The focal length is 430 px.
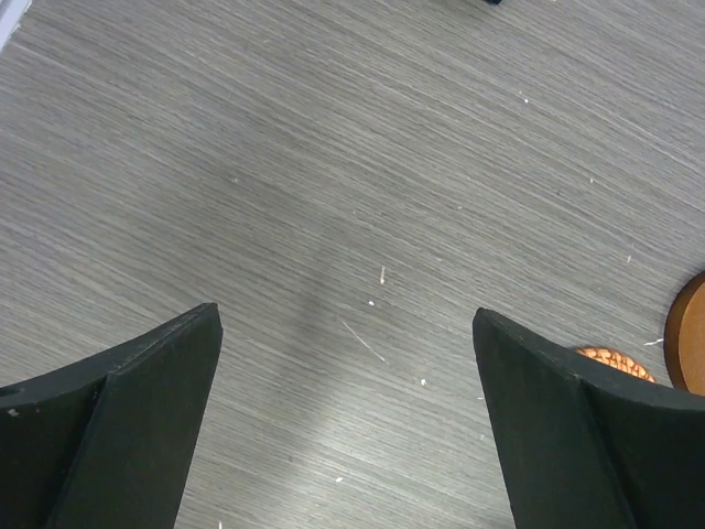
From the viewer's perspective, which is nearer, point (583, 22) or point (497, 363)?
point (497, 363)

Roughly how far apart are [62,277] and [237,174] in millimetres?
110

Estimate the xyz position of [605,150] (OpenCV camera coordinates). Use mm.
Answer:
(162, -75, 275)

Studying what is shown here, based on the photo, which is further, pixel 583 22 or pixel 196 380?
pixel 583 22

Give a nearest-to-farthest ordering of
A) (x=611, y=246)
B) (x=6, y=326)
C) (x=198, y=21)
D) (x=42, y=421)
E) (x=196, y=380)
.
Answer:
(x=42, y=421) → (x=196, y=380) → (x=6, y=326) → (x=198, y=21) → (x=611, y=246)

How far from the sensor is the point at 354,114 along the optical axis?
0.841 ft

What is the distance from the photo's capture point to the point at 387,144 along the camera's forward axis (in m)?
0.258

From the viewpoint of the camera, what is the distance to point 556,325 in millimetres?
265

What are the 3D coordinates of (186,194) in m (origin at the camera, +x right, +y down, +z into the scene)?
(-0.094, -0.040, 0.242)

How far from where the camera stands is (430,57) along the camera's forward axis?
0.867 feet

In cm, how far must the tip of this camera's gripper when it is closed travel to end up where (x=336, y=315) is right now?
10.0

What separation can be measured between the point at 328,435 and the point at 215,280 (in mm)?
109

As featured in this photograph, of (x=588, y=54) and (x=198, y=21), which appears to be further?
(x=588, y=54)

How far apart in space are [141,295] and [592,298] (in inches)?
10.56

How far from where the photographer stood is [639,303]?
27.3 cm

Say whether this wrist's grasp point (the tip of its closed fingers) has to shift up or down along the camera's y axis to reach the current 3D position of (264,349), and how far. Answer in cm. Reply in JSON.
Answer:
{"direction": "down", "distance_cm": 3.0}

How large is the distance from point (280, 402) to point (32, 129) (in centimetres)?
20.3

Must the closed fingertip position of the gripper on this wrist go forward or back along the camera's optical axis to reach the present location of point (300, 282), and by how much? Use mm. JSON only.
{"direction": "forward", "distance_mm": 98}

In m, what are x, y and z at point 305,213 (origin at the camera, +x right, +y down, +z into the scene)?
(-0.027, -0.031, 0.250)

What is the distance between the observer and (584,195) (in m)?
0.272

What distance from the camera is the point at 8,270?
229 millimetres

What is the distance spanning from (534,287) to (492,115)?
0.360 feet

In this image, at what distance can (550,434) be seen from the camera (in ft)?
0.302

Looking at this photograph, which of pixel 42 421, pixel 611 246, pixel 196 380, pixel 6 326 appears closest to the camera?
pixel 42 421

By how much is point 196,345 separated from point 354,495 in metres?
0.167

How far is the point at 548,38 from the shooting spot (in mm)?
275

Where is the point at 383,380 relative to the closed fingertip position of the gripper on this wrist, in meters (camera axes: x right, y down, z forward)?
(0.020, 0.049, 0.100)
